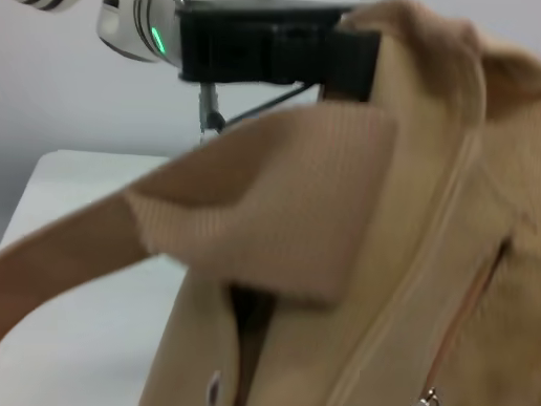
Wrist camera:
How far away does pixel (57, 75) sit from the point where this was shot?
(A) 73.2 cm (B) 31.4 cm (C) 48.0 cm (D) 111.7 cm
A

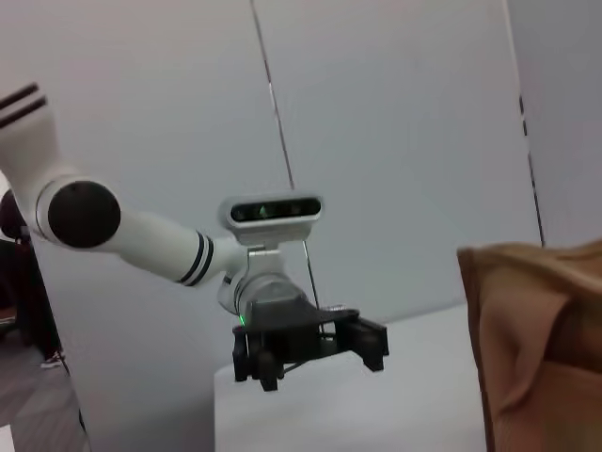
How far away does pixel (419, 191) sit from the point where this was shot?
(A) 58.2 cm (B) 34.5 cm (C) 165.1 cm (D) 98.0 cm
D

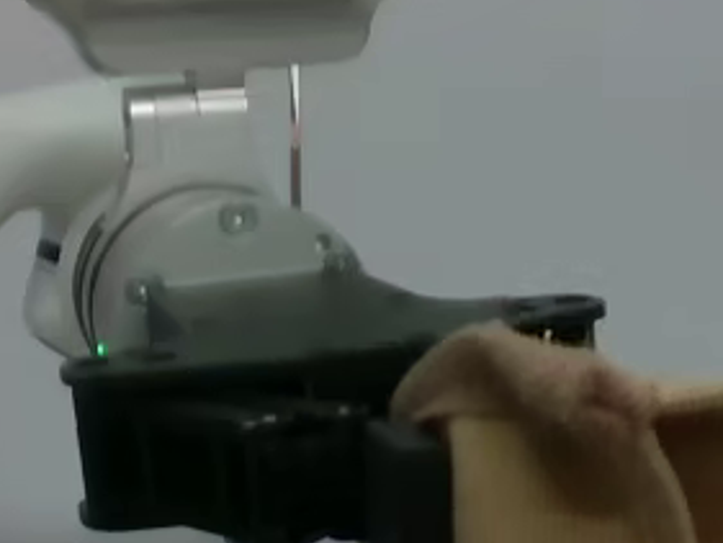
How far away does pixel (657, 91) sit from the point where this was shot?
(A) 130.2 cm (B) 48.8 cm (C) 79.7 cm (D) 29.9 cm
C

